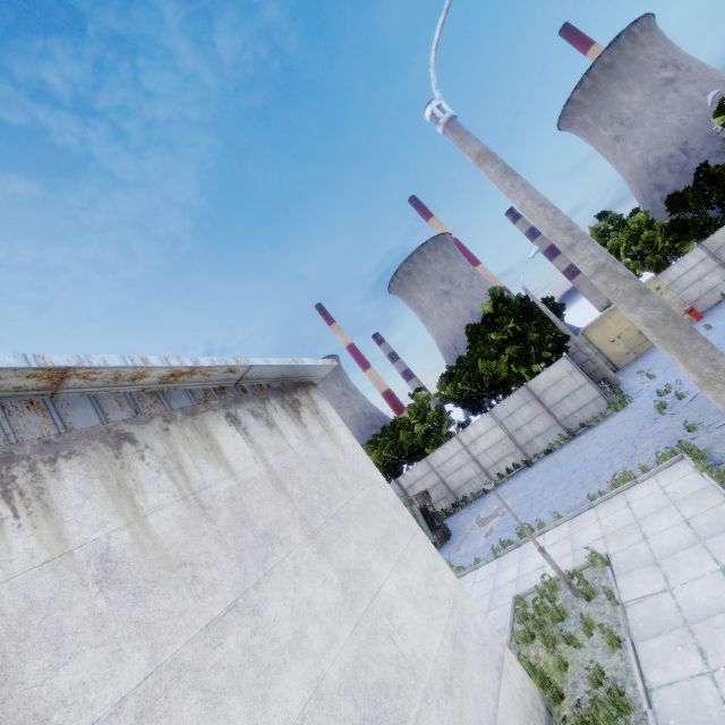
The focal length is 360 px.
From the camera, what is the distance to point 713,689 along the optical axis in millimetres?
5371

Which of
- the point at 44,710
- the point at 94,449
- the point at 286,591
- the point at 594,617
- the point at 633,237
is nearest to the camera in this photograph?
the point at 44,710

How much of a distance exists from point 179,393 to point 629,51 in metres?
114

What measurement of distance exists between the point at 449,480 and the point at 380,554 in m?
19.5

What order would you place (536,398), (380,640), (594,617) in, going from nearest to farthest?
1. (380,640)
2. (594,617)
3. (536,398)

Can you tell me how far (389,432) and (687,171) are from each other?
90.4 meters

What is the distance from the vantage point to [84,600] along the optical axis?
339 cm

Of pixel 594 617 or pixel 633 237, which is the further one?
pixel 633 237

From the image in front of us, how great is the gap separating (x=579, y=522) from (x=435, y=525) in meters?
9.18

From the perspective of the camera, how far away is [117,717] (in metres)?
3.05

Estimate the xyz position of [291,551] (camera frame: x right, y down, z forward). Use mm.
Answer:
(-1025, 2732, 5250)

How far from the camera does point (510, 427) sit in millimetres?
22672

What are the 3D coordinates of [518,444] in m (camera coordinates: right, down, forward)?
(9.60, 5.06, 22.34)

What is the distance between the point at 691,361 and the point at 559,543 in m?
10.1

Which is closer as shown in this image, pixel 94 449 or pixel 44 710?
pixel 44 710

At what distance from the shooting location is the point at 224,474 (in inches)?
210

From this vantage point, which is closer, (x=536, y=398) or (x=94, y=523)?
(x=94, y=523)

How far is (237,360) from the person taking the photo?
6281 millimetres

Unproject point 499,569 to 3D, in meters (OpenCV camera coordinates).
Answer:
(4.89, 7.40, 12.98)

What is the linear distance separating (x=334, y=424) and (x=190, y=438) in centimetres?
340

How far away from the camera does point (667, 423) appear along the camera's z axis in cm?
1393

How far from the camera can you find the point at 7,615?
301 centimetres

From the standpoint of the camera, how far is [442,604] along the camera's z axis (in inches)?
263
